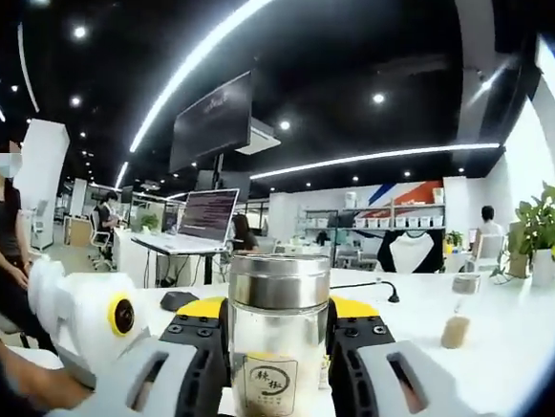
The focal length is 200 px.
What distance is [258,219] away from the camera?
6.147 metres

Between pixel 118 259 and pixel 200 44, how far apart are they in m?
2.225

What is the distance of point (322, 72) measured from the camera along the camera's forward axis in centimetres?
215.4

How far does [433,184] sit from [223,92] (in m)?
5.219

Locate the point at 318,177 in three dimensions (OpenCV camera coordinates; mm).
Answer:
(1193, -903, 5742)

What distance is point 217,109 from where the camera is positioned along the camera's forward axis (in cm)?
77.6

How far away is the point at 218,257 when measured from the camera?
2.213 meters

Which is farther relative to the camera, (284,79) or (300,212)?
(300,212)

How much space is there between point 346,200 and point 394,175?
5.112 ft

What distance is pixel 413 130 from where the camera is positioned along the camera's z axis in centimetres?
295.8

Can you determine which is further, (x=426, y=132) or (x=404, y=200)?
(x=404, y=200)

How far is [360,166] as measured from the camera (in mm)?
4950

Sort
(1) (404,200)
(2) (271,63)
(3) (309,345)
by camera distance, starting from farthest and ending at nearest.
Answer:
1. (1) (404,200)
2. (2) (271,63)
3. (3) (309,345)

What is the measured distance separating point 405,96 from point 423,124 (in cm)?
90.3

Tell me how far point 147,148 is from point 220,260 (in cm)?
390.2

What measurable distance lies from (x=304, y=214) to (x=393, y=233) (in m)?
4.797

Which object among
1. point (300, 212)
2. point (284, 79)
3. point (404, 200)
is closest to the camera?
point (284, 79)

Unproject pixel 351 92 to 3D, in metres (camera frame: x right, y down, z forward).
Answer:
(1.064, -1.681, 2.434)

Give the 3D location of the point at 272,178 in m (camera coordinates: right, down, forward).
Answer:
(-0.138, -0.866, 5.764)

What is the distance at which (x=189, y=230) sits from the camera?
0.863m

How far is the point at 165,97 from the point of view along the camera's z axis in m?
2.049

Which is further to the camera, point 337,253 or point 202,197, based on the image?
point 337,253

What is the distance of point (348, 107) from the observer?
2.791 m
